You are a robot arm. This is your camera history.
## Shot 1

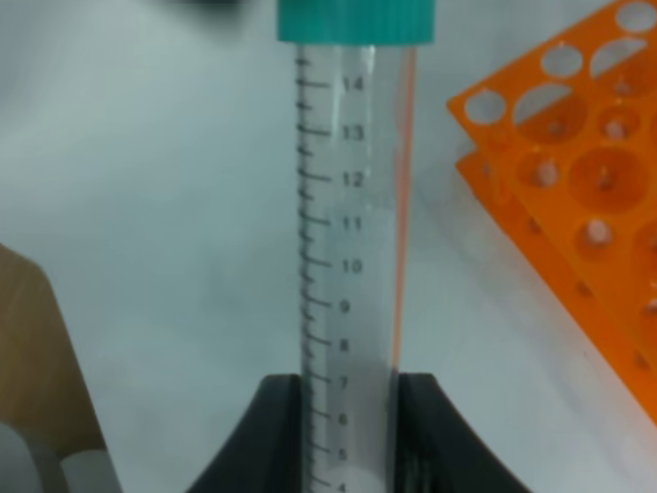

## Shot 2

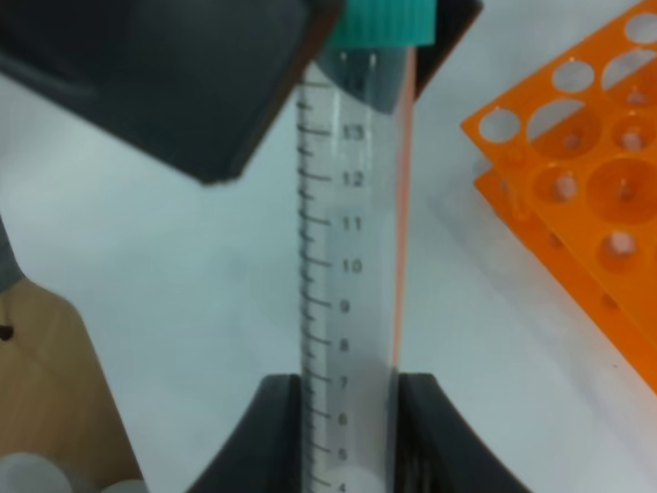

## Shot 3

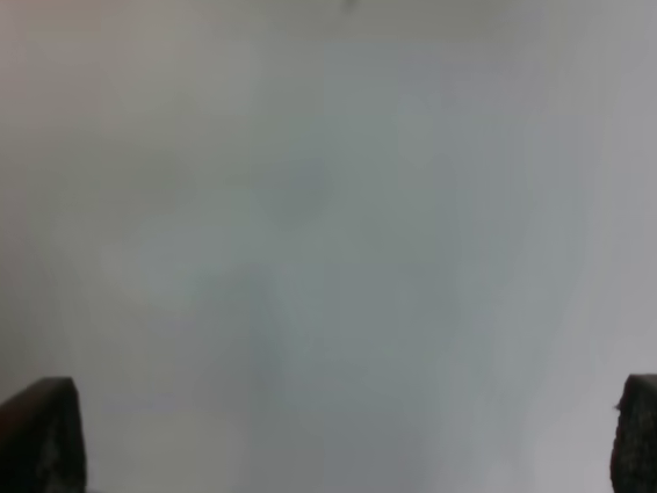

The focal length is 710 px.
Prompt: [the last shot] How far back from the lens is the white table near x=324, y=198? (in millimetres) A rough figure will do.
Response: Approximately 345mm.

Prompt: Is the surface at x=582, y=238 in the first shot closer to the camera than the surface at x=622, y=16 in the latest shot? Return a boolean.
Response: True

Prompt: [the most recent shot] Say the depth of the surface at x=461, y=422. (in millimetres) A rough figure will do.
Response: Approximately 329mm.

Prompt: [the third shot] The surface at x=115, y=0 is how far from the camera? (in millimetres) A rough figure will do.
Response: Approximately 353mm.

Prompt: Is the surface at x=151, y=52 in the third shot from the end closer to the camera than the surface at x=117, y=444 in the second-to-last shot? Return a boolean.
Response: True

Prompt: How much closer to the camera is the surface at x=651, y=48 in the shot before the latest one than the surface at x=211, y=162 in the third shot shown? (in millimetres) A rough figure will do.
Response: 52mm.

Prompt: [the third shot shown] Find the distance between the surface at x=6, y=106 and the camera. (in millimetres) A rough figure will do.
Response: Approximately 349mm.

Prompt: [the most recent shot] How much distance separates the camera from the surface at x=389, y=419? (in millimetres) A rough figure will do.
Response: Approximately 329mm.

